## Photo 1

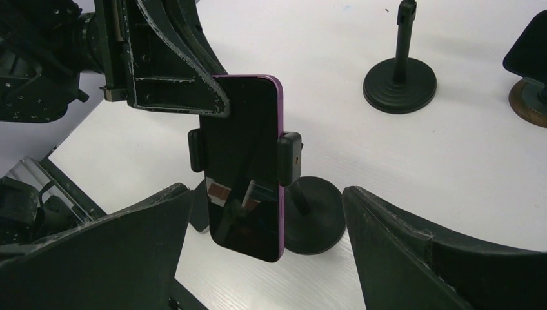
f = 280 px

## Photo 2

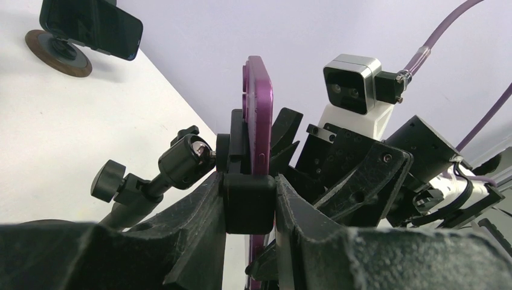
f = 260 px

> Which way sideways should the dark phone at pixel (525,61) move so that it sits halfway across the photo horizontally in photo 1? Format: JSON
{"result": "left"}
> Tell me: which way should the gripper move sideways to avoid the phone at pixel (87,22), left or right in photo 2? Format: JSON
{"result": "right"}
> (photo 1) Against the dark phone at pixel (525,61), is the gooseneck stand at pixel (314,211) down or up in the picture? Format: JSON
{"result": "down"}
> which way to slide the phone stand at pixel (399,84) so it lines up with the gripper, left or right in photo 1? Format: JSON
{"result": "left"}
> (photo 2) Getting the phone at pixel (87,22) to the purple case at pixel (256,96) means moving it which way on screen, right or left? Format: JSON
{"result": "right"}
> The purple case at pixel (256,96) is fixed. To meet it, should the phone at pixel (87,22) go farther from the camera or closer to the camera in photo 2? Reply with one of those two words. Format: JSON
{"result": "closer"}
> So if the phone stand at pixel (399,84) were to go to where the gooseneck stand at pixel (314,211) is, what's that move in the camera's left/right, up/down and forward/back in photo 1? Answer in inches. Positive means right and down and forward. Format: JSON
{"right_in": -5.8, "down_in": 7.6, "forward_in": -2.4}
